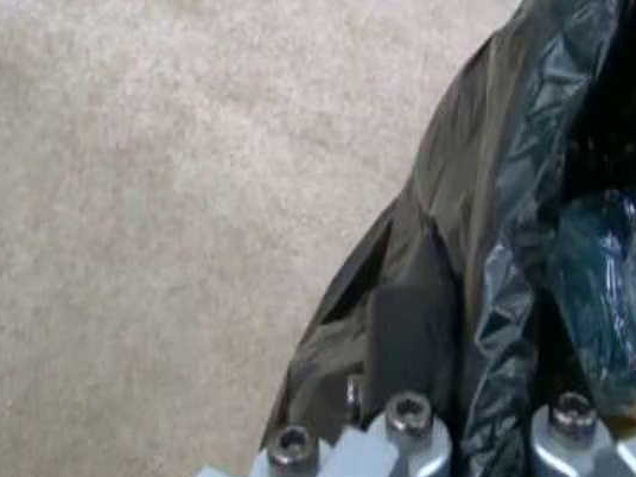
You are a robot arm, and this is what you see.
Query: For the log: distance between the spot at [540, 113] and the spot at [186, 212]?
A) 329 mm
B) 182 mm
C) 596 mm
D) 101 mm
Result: C) 596 mm
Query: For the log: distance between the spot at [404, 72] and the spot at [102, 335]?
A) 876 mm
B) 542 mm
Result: B) 542 mm
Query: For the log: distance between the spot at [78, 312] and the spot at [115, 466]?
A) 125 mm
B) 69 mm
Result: A) 125 mm
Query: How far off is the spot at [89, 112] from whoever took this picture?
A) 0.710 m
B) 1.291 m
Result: A) 0.710 m
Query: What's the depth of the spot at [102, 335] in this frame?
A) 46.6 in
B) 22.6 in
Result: B) 22.6 in
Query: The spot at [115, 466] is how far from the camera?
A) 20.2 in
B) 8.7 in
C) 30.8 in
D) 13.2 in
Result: A) 20.2 in
